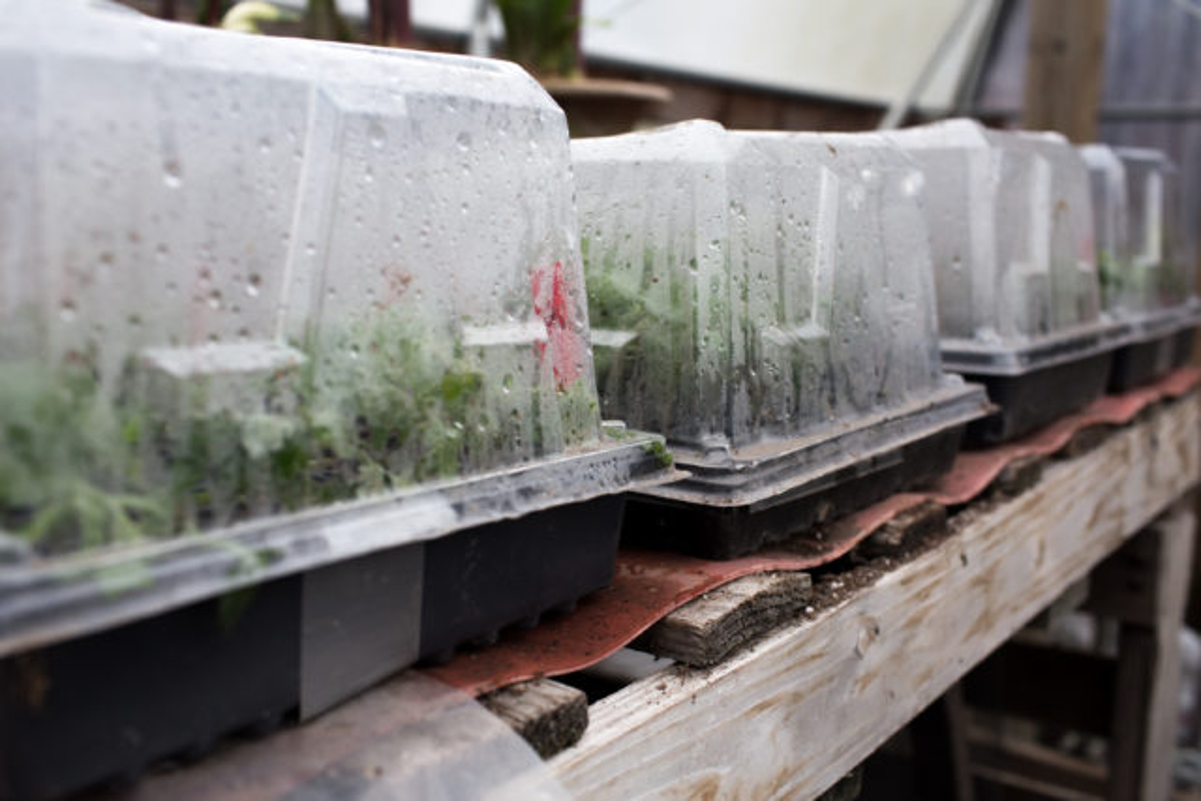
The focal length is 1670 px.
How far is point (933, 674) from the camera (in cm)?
132.3
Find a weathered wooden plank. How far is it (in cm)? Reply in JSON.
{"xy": [727, 618], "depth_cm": 108.2}
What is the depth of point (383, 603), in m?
0.945
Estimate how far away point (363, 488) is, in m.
0.918
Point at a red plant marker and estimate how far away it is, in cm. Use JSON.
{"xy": [558, 327], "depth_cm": 104.6}
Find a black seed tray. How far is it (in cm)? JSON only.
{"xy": [790, 513], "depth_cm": 121.2}
